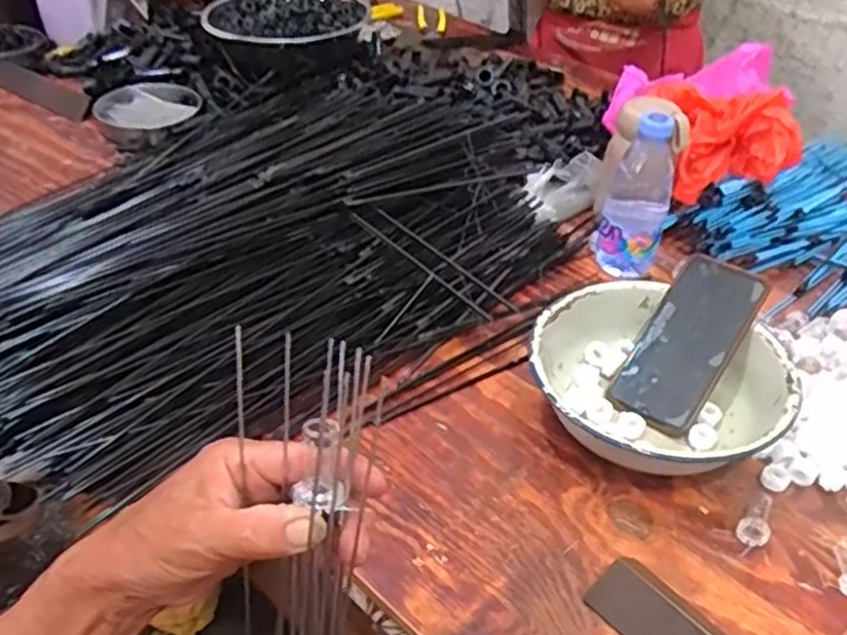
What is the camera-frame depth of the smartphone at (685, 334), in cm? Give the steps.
Edges: (740, 269), (648, 424)
True size across the view ≈ 15.8 cm
Size in the image = √((740 − 648)² + (424 − 269)²) = 180 px
Focal length ≈ 730 px
Depth = focal length × true size / size in the image = 730 × 15.8 / 180 = 64.1 cm
